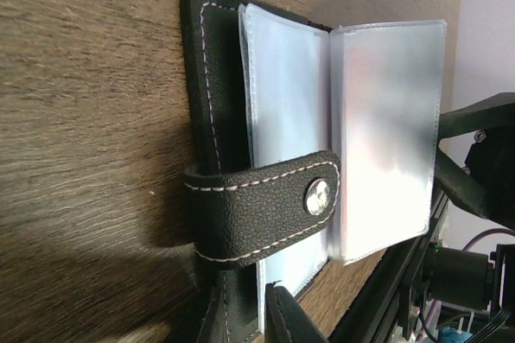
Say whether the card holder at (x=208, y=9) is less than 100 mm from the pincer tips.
Yes
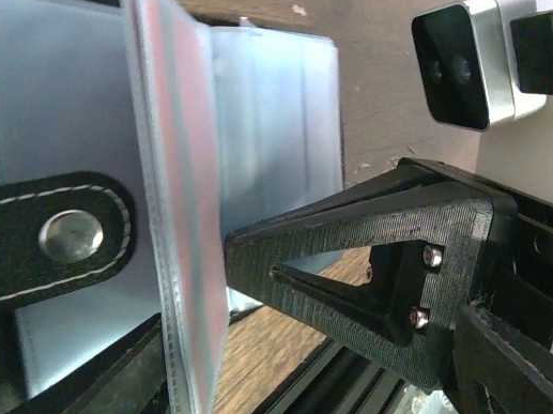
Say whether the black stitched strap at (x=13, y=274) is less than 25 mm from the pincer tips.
No
